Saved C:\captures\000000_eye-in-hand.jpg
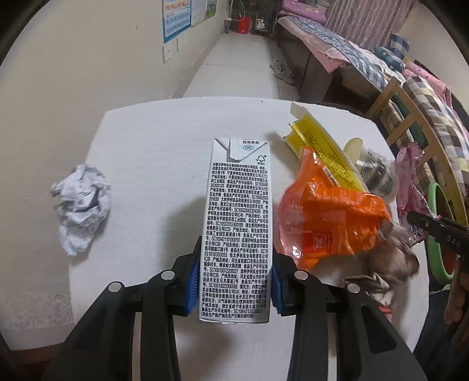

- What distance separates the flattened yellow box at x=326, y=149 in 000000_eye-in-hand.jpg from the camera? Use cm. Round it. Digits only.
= 17
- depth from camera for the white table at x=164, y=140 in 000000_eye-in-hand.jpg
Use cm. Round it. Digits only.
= 20
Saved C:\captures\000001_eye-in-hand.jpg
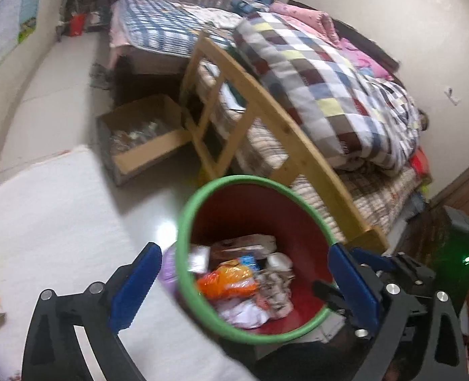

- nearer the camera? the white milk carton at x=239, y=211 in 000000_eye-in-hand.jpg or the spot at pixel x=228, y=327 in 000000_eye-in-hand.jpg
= white milk carton at x=239, y=211 in 000000_eye-in-hand.jpg
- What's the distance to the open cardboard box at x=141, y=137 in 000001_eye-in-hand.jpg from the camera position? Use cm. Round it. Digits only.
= 71
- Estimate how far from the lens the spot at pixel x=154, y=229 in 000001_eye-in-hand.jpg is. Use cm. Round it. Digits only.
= 70
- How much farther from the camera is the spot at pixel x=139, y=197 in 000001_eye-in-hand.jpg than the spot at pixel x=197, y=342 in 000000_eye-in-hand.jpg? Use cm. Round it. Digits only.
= 63
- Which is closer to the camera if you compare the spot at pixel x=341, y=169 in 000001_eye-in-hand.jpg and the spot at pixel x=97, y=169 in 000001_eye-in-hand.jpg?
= spot at pixel x=97, y=169 in 000001_eye-in-hand.jpg
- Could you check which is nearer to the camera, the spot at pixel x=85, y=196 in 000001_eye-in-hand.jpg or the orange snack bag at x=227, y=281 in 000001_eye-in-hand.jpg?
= spot at pixel x=85, y=196 in 000001_eye-in-hand.jpg
